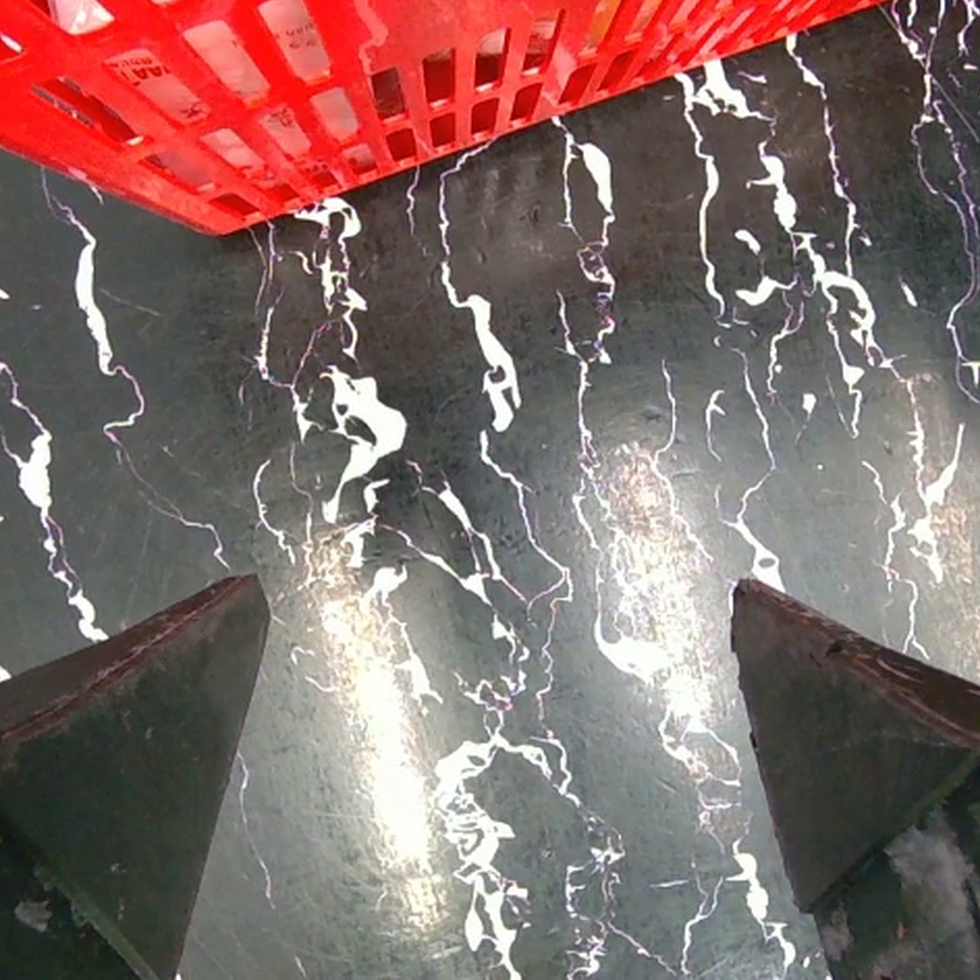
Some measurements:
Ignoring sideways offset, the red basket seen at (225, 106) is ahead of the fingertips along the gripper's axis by 10.3 centimetres.
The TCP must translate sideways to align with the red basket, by 6.2 centimetres left.
